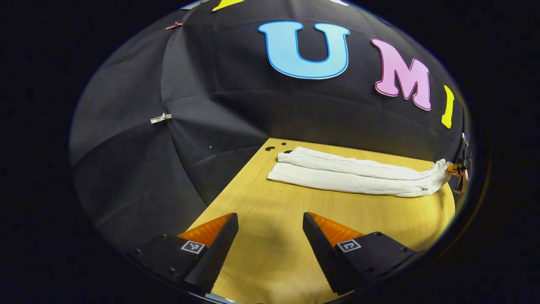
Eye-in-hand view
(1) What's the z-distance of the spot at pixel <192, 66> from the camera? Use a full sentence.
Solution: The range from the camera to the spot at pixel <192, 66> is 42.2 cm.
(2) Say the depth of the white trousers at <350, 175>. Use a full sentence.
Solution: Measured from the camera, the white trousers at <350, 175> is 39.9 cm away.
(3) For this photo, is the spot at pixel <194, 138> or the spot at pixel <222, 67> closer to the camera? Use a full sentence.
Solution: Between the spot at pixel <194, 138> and the spot at pixel <222, 67>, the one more in the foreground is the spot at pixel <222, 67>.
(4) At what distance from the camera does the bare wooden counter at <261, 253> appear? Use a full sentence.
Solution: The z-distance from the camera to the bare wooden counter at <261, 253> is 19.2 cm.
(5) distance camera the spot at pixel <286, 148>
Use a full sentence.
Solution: The spot at pixel <286, 148> is at a depth of 60.6 cm.
